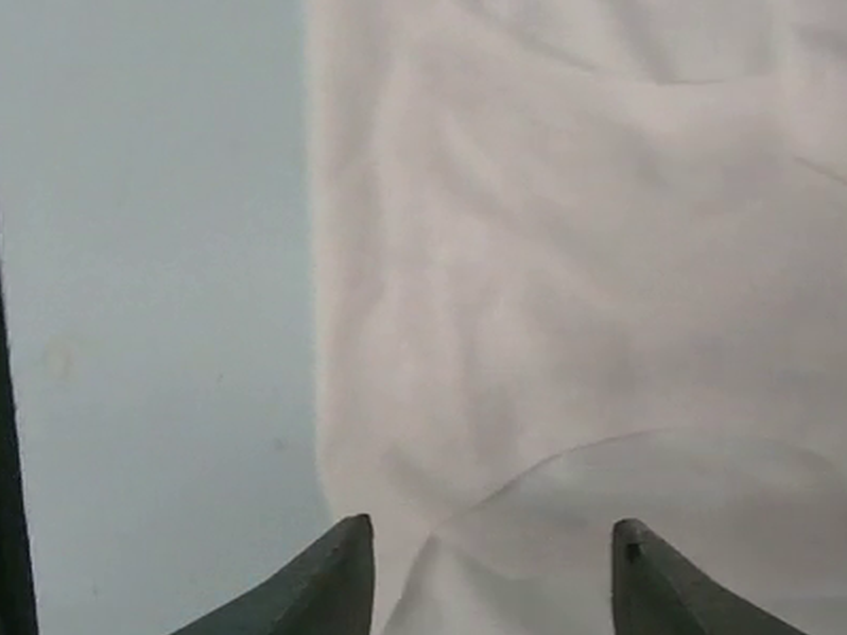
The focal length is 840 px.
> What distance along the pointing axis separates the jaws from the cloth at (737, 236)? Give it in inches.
Along the gripper's pointing direction, the cloth at (737, 236) lies ahead of the fingertips by 2.9 in.
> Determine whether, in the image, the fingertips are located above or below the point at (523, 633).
The fingertips appear above the point at (523, 633) in the image.
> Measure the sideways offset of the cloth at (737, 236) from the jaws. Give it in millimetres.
The off-center distance of the cloth at (737, 236) from the gripper centerline is 58 mm right.
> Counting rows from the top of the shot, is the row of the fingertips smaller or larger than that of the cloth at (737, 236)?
The row number is larger for the fingertips.
